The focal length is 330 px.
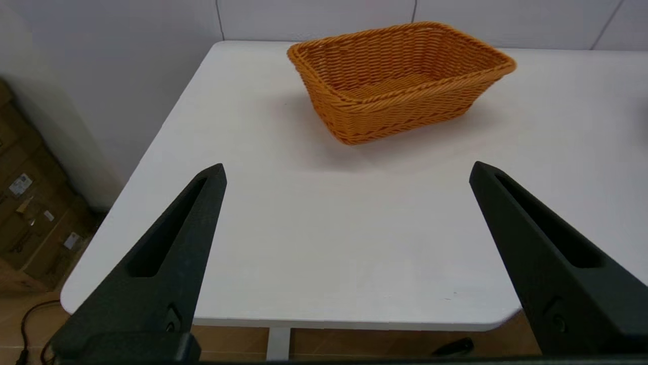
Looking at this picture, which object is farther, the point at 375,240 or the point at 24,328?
the point at 24,328

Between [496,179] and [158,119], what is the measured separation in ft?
2.96

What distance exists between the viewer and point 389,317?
0.958 ft

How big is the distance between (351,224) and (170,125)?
1.013ft

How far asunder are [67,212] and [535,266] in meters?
1.46

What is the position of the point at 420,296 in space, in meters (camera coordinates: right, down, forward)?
(0.086, 0.103, 0.306)

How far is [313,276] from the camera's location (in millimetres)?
317

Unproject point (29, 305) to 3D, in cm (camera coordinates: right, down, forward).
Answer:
(-101.5, 40.0, 109.7)

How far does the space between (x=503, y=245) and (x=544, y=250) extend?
0.067 ft

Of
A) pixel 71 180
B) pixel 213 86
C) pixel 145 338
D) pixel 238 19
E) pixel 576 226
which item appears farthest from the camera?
pixel 71 180

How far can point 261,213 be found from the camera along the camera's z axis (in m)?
0.37

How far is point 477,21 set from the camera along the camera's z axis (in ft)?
2.18

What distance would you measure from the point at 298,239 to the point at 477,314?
18.5 centimetres

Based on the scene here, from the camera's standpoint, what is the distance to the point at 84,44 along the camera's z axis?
0.70 meters

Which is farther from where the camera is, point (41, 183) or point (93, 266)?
point (41, 183)

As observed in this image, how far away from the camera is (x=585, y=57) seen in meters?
0.69

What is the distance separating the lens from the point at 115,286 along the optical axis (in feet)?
0.23

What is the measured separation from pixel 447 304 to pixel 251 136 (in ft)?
1.07

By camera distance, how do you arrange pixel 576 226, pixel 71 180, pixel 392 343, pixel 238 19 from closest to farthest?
pixel 576 226
pixel 238 19
pixel 392 343
pixel 71 180

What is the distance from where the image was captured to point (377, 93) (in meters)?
0.56

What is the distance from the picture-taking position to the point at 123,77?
0.75 m

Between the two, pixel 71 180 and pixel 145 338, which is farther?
pixel 71 180

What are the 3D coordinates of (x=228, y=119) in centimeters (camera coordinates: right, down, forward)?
(-15.1, -10.0, 48.8)
